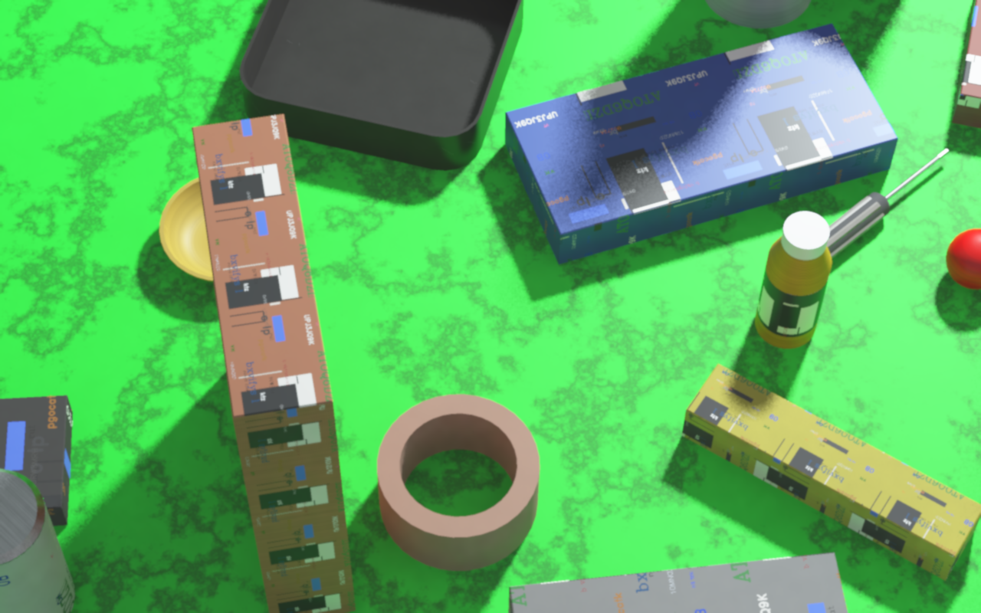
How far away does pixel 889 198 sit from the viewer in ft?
5.051

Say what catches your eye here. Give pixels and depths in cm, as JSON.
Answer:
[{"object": "bottle", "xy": [794, 282], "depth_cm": 141.5}, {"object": "box", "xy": [697, 142], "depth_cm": 153.2}]

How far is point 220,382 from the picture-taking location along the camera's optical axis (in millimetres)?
1464

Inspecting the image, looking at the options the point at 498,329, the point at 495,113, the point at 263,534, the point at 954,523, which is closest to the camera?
the point at 263,534

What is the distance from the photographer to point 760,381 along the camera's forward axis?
57.75 inches

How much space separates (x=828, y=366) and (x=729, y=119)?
19.9 centimetres

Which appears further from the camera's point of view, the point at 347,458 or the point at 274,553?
the point at 347,458

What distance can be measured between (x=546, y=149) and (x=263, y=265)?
38.2cm

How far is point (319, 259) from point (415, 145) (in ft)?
0.361

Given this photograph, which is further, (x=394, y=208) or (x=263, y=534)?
(x=394, y=208)

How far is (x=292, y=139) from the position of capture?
157.8 cm

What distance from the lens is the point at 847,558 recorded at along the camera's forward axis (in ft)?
4.573

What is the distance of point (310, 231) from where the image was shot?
5.031 ft

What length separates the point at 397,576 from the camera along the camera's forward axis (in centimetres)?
138.4

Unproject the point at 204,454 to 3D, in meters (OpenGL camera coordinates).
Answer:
(-0.192, -0.100, -1.433)

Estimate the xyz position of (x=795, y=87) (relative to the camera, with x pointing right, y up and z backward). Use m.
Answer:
(0.223, 0.160, -1.560)

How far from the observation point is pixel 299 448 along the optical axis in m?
1.183

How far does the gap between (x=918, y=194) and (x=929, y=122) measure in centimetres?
6.8
